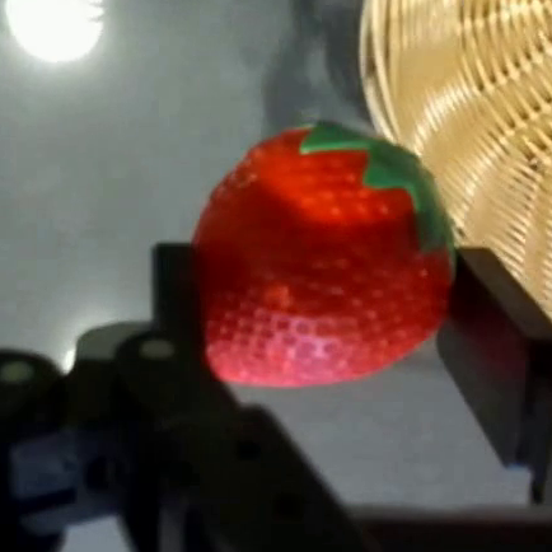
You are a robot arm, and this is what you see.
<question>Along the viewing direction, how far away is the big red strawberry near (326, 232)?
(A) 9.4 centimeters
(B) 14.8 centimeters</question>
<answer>(B) 14.8 centimeters</answer>
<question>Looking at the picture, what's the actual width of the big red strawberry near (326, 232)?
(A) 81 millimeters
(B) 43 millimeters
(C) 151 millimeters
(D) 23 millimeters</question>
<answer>(B) 43 millimeters</answer>
